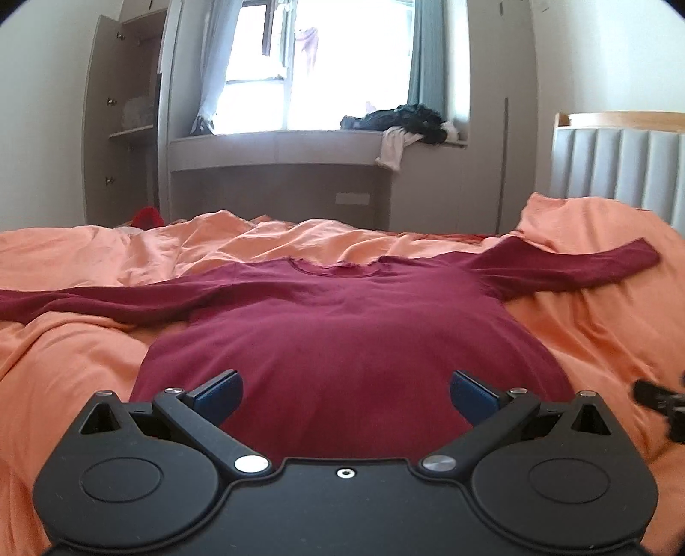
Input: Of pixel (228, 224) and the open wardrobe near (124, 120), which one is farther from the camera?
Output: The open wardrobe near (124, 120)
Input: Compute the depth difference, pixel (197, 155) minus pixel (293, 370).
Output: 1.48 metres
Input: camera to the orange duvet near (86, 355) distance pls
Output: 0.23 metres
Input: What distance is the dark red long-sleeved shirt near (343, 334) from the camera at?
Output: 0.28 metres
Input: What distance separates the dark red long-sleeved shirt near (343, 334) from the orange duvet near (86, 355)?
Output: 0.25 metres
